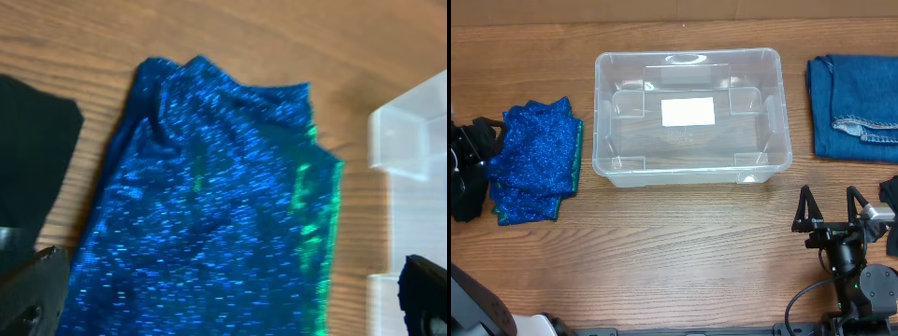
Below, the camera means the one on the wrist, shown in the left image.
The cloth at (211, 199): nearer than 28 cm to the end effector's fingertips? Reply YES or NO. YES
